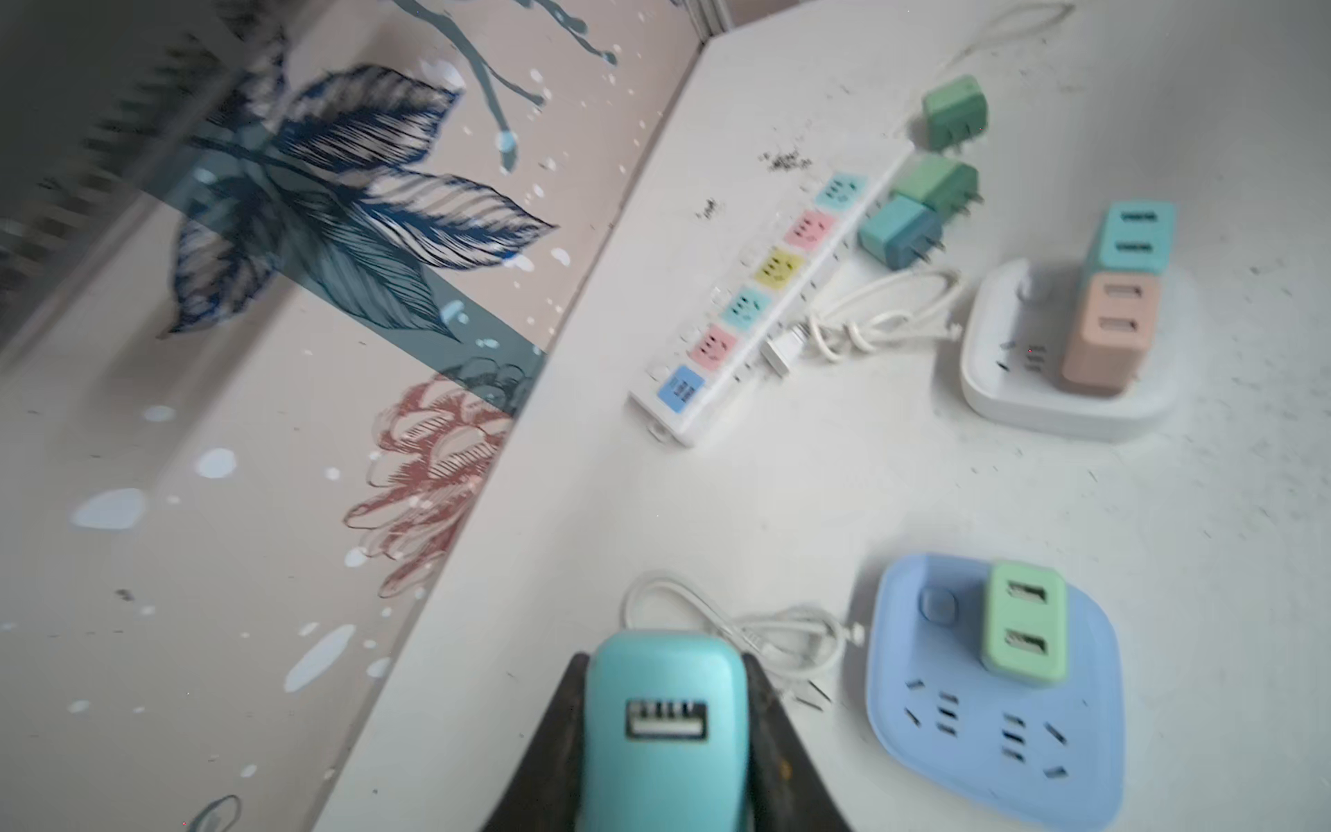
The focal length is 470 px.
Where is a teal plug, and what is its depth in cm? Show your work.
Location: (667, 683)
Opposite edges: (584, 730), (748, 735)
Span in pixels = sqrt((748 - 584)**2 + (735 - 730)**2) = 164 px
Real span ~ 2.5 cm
Distance = focal length * real span / span in pixels = 470 * 2.5 / 164 = 7.2 cm
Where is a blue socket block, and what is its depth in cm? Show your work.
Location: (903, 229)
Opposite edges: (881, 210), (923, 256)
Span in pixels = sqrt((923 - 881)**2 + (256 - 210)**2) = 62 px
Real span ~ 4.8 cm
Distance = focal length * real span / span in pixels = 470 * 4.8 / 62 = 36.4 cm
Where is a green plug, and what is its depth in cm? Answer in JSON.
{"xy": [1028, 591], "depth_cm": 19.3}
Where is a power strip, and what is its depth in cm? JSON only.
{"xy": [760, 296], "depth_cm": 39.4}
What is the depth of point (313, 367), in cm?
42.4
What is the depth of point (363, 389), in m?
0.456
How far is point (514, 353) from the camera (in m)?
0.573
